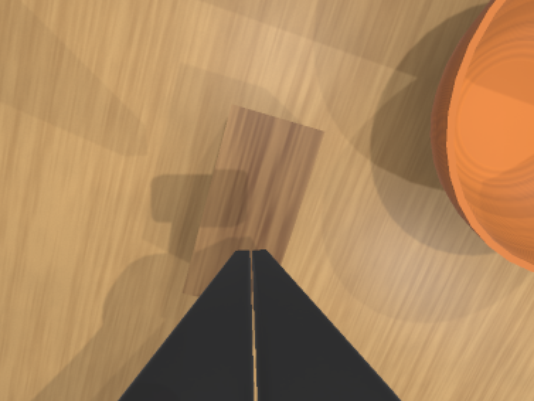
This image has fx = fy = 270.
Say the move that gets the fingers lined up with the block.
0.1 cm right and 2.1 cm up
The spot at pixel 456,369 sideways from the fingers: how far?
14.1 cm right
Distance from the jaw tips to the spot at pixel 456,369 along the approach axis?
6.2 cm
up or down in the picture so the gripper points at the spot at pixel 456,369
down
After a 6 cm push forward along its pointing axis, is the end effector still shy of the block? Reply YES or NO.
NO
